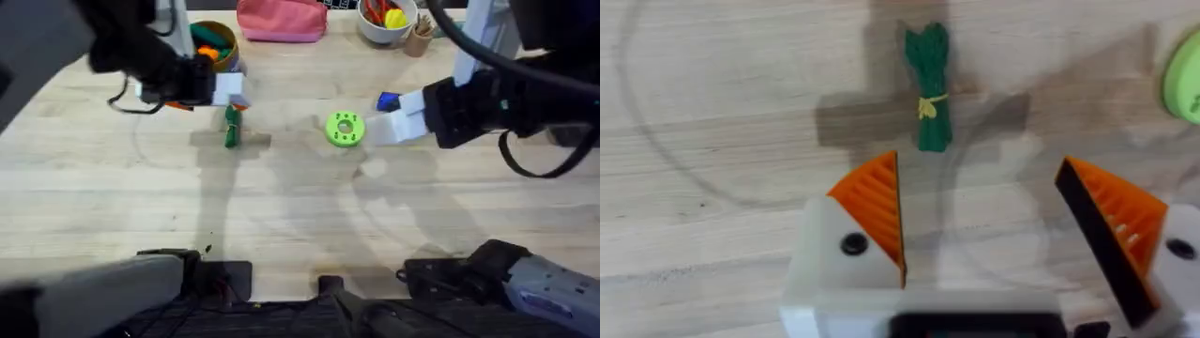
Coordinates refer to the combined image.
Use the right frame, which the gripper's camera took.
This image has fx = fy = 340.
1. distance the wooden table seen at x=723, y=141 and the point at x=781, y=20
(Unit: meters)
roughly 0.108 meters
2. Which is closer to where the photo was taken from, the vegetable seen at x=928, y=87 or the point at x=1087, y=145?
The vegetable seen at x=928, y=87, it seems.
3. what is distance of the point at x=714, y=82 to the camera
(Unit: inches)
I'd say 10.5 inches.
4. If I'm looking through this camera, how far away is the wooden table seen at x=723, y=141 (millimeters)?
I'd say 281 millimeters.
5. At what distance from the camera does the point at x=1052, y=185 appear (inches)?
I'd say 13.1 inches.
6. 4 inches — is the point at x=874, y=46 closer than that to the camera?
No.
